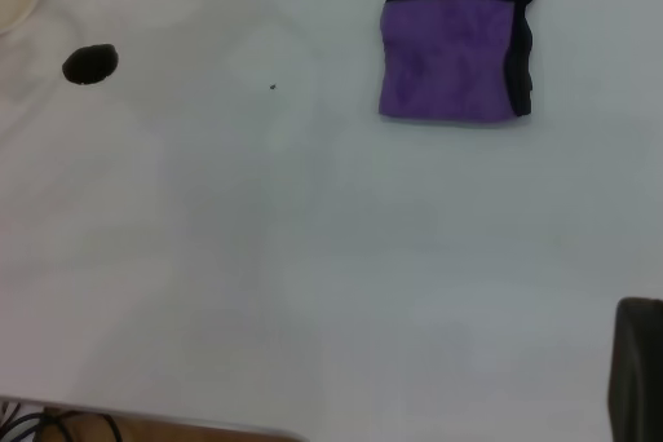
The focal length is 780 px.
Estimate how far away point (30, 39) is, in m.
0.643
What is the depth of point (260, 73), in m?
0.604
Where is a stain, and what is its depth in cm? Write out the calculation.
Pixel: (91, 63)
Edges: (62, 69), (118, 60)
Size in the image = √((118 - 62)² + (69 - 60)²) = 57 px
Real size ≈ 4.4 cm
Distance = focal length × real size / size in the image = 780 × 4.4 / 57 = 60.2 cm
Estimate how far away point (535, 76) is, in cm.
57.8
